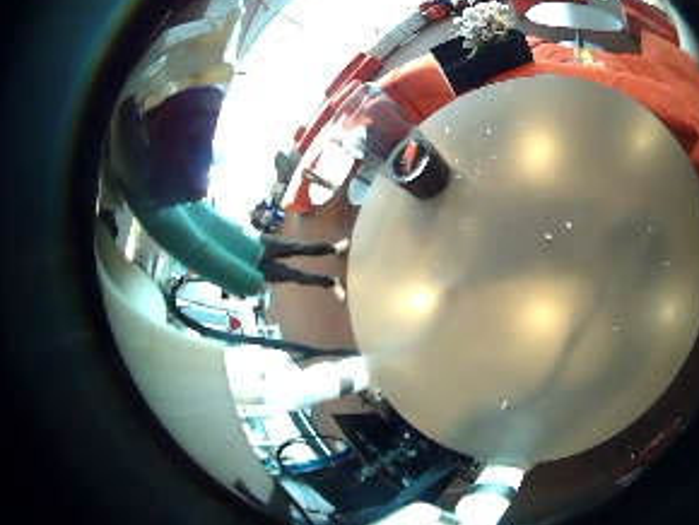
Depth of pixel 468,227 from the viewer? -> 28.4 cm
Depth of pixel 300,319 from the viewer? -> 292.8 cm
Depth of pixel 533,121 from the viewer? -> 15.2 cm
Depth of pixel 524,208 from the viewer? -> 19.4 cm
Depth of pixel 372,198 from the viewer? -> 54.4 cm
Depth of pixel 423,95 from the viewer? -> 86.5 cm
